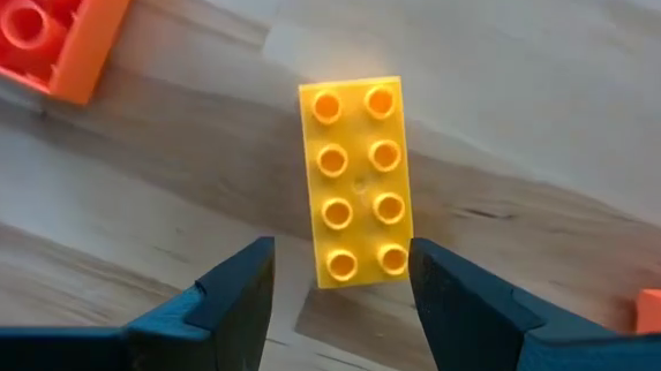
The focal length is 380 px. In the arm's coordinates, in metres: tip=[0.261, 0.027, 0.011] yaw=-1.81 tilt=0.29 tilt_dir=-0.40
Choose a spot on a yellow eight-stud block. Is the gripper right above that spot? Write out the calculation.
Yellow eight-stud block: at (357, 181)
Where the gripper would land: (345, 251)
Offset right in the image ≈ 0.004 m
Offset up in the image ≈ 0.022 m
Image right, in the arm's axes = (cos(yaw), sin(yaw)) = (cos(-1.81), sin(-1.81)) = (-0.237, -0.972)
Image up, in the arm's axes = (-sin(yaw), cos(yaw)) = (0.972, -0.237)
Move = offset right × image right + offset up × image up = 0.004 × (-0.237, -0.972) + 0.022 × (0.972, -0.237) = (0.020, -0.009) m
New position = tip + move = (0.261, 0.027) + (0.020, -0.009) = (0.281, 0.018) m
Length of the move = √(0.020² + (-0.009)²) = 0.022 m
Lined up (within 0.02 m)? 0.022 ≥ 0.02, so no
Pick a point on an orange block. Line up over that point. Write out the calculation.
Orange block: at (40, 28)
Where the gripper would land: (345, 251)
Offset right in the image ≈ -0.092 m
Offset up in the image ≈ 0.068 m
Image right, in the arm's axes = (cos(yaw), sin(yaw)) = (cos(-1.81), sin(-1.81)) = (-0.237, -0.972)
Image up, in the arm's axes = (-sin(yaw), cos(yaw)) = (0.972, -0.237)
Move = offset right × image right + offset up × image up = -0.092 × (-0.237, -0.972) + 0.068 × (0.972, -0.237) = (0.088, 0.073) m
New position = tip + move = (0.261, 0.027) + (0.088, 0.073) = (0.349, 0.100) m
Length of the move = √(0.088² + 0.073²) = 0.114 m
Lined up to begin with (within 0.02 m)? 0.114 ≥ 0.02, so no
